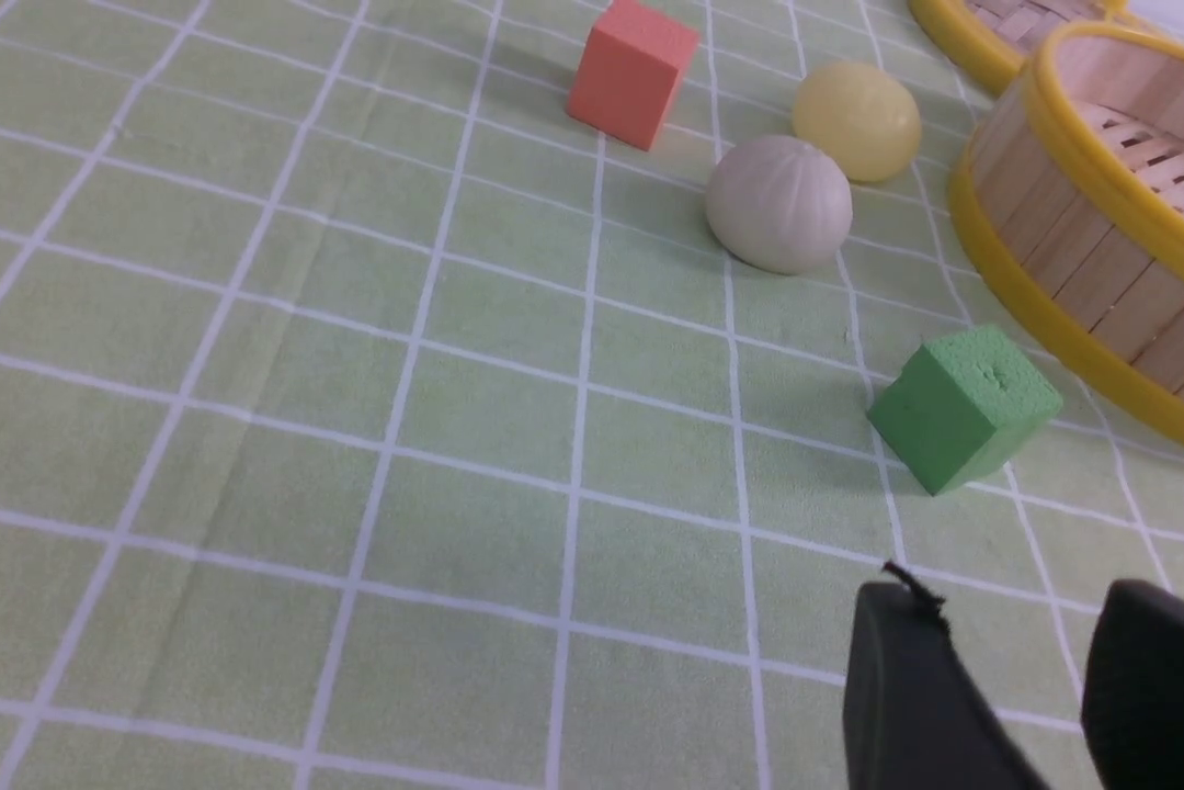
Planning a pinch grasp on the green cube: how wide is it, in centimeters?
4.8
